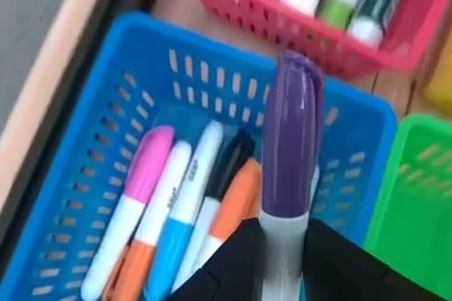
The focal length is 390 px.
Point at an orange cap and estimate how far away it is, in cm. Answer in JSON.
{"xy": [242, 193], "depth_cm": 17.2}
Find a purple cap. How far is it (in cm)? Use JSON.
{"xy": [296, 99], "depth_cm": 8.7}
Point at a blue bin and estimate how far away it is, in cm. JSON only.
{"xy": [170, 77], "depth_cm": 17.6}
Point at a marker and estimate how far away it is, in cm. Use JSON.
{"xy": [146, 167], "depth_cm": 18.1}
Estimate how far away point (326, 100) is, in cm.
15.4
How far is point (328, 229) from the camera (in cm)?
9.8
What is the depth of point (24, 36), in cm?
105.7
